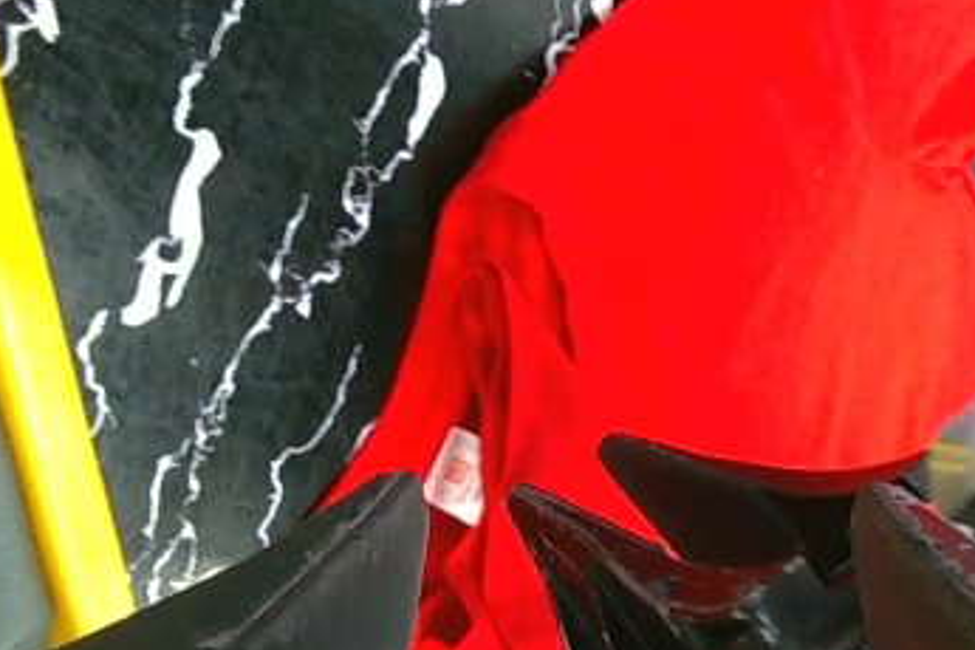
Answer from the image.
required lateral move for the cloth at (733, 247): right
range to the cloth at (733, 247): 44.2 centimetres
